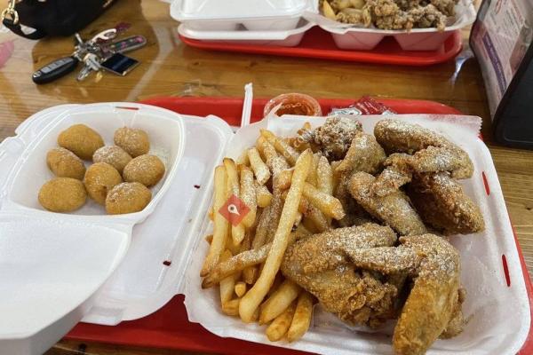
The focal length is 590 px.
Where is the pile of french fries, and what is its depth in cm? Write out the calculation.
Position in the image: (268, 232)
Edges: (254, 320), (306, 123)
Span in pixels = √((306 - 254)² + (320 - 123)²) = 204 px
Real span ≈ 15.1 cm
Distance from the camera = focal length · real span / span in pixels = 590 · 15.1 / 204 = 43.7 cm
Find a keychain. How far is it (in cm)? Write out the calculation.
Position in the image: (88, 56)
Edges: (32, 78), (141, 35)
Span in pixels = √((141 - 32)² + (78 - 35)²) = 117 px
Real span ≈ 14.1 cm
Distance from the camera = focal length · real span / span in pixels = 590 · 14.1 / 117 = 71.1 cm
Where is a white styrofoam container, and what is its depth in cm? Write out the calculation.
Position in the image: (249, 35)
Edges: (178, 31), (313, 26)
Span in pixels = √((313 - 178)² + (31 - 26)²) = 135 px
Real span ≈ 15.3 cm
Distance from the camera = focal length · real span / span in pixels = 590 · 15.3 / 135 = 66.9 cm
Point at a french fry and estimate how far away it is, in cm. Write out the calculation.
Position in the image: (278, 239)
Edges: (246, 320), (310, 152)
Span in pixels = √((310 - 246)² + (320 - 152)²) = 180 px
Real span ≈ 12.7 cm
Distance from the camera = focal length · real span / span in pixels = 590 · 12.7 / 180 = 41.6 cm
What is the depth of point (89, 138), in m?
0.543
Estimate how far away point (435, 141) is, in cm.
44.3
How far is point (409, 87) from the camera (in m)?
0.629
